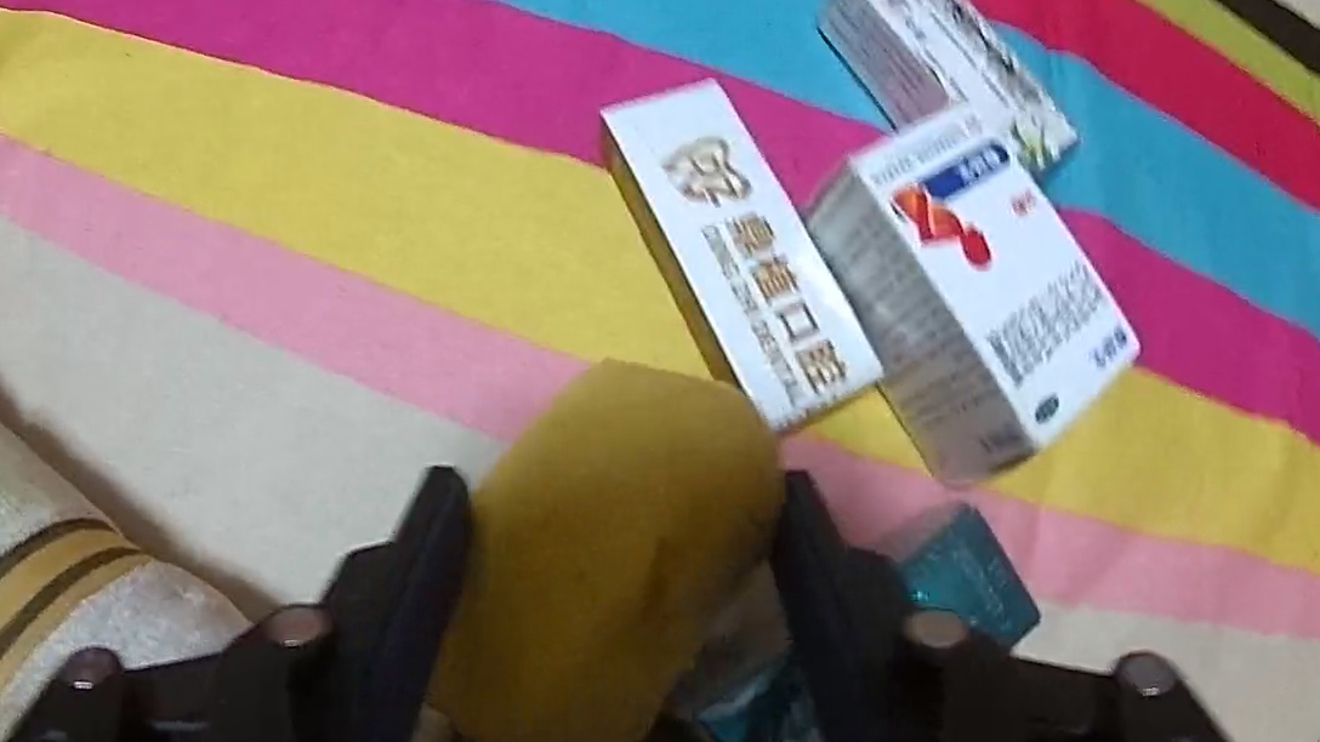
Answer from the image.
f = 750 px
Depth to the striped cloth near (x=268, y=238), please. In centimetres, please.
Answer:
16.1 centimetres
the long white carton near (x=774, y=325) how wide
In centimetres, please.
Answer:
3.2 centimetres
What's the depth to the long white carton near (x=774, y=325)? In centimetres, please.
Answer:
14.9 centimetres
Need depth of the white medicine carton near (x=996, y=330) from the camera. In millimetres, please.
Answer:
128 millimetres
